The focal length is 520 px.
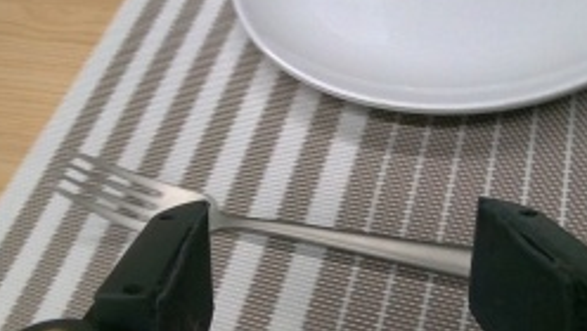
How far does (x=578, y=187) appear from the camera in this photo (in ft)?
0.591

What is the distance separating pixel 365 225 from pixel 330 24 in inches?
4.04

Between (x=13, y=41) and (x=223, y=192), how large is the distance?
171 mm

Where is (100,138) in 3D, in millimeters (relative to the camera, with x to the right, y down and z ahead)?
(-88, -12, 238)

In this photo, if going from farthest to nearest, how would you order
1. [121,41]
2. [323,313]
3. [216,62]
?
[121,41] → [216,62] → [323,313]

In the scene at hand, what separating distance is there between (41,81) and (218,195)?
128mm

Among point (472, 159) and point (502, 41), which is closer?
point (472, 159)

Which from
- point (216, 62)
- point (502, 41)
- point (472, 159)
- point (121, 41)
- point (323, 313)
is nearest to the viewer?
point (323, 313)

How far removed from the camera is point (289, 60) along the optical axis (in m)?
0.215

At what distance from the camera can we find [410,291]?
171 mm

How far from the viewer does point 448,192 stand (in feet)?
0.619

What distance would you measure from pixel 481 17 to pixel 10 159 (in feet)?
0.733

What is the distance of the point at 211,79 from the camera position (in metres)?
0.244

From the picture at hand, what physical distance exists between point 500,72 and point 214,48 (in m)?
0.132

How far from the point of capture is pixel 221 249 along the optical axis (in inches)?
7.63

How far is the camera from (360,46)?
0.231 meters

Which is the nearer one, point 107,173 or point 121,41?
point 107,173

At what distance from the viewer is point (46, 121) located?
9.86 inches

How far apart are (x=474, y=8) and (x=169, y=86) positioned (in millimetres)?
143

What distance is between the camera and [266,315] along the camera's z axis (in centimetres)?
17.6

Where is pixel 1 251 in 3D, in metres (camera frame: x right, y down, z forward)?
(-0.122, 0.036, 0.214)

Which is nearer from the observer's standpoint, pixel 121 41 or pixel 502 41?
pixel 502 41

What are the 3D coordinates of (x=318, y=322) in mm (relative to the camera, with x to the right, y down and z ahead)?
(8, 54, 171)
